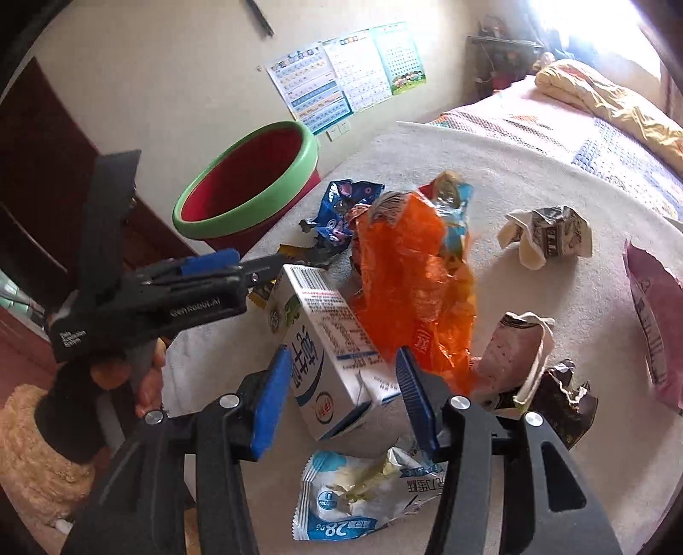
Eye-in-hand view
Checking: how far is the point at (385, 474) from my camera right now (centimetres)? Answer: about 10.9 centimetres
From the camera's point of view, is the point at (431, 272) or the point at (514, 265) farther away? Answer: the point at (514, 265)
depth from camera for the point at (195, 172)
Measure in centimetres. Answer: about 117.5 centimetres
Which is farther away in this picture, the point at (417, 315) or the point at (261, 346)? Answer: the point at (261, 346)
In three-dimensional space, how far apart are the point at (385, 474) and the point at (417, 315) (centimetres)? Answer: about 8.6 centimetres
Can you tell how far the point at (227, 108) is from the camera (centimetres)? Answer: about 104.8 centimetres
